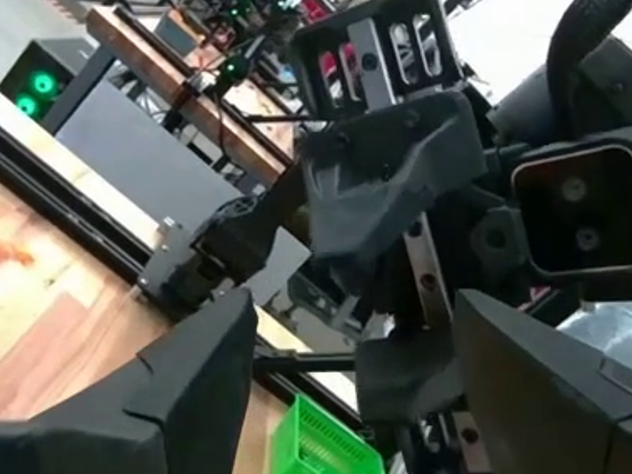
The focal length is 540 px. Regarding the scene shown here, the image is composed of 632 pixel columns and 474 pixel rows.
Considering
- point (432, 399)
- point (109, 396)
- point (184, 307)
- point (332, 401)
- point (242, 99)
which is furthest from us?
point (242, 99)

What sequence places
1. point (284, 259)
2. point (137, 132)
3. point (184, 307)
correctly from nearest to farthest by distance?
1. point (184, 307)
2. point (137, 132)
3. point (284, 259)

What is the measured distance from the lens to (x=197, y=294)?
0.695 m

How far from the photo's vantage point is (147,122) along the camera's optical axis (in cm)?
159.4

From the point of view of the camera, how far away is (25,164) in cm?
67.9

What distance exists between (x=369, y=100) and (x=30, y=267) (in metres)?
0.508

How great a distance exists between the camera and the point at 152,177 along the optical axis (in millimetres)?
1612

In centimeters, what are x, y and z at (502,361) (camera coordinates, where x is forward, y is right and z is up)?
(8.5, 2.9, -1.9)

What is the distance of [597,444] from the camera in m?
0.063

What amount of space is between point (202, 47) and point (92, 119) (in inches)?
23.66

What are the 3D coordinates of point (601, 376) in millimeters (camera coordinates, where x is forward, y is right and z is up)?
(70, 37, -18)

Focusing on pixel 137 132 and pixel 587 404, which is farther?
pixel 137 132

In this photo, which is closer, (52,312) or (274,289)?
(52,312)

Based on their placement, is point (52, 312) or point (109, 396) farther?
point (52, 312)

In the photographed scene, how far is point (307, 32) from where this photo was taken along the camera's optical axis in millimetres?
195

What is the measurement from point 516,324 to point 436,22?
5.05 inches

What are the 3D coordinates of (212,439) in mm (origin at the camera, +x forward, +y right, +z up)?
(75, -14, -28)

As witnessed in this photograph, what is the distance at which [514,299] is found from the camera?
0.661ft

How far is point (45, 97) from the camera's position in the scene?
6.447 ft

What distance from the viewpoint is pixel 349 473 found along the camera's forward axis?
717mm

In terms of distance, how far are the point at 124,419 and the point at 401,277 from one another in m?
0.154

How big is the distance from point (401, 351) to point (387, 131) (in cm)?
7.5

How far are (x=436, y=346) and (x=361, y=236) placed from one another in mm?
65
